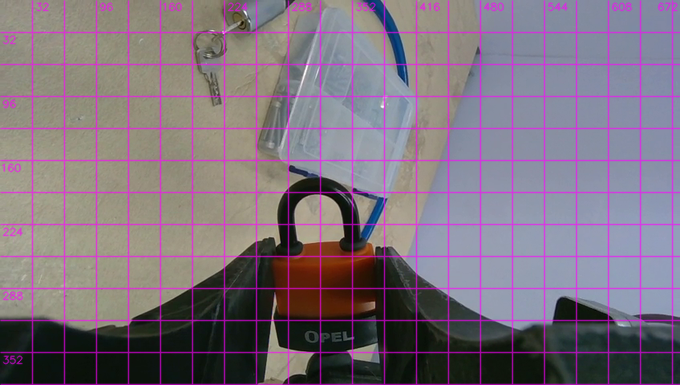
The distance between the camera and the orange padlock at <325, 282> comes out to thirteen centimetres.
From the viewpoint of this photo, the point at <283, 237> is fourteen centimetres away.
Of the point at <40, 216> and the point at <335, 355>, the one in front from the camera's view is the point at <335, 355>.
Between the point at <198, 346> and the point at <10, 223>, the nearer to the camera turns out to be the point at <198, 346>.
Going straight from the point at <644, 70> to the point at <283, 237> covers seventy-nine centimetres.
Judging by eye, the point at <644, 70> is sixty-two centimetres from the camera.
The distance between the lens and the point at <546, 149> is sixty-six centimetres.
